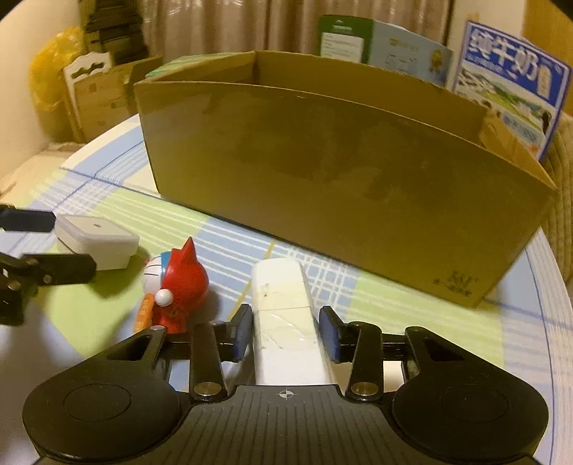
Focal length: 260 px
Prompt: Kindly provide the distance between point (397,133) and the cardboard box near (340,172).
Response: 45 millimetres

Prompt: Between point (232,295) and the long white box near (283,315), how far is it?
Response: 67 millimetres

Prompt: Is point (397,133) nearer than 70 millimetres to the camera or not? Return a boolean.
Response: false

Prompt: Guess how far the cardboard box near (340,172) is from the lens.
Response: 159 millimetres

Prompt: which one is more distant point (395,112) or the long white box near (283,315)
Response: point (395,112)

